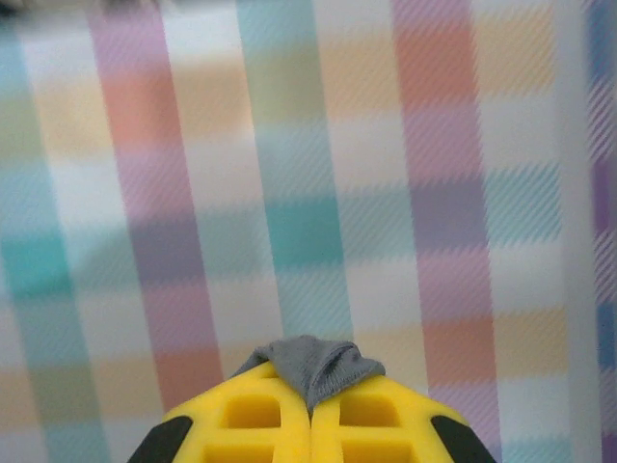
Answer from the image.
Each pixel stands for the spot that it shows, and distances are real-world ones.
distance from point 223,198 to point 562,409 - 51.1 cm.
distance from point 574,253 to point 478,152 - 17.2 cm.
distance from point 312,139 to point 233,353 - 28.8 cm.
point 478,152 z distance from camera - 44.6 cm.
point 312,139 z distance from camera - 45.1 cm.
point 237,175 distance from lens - 45.9 cm.
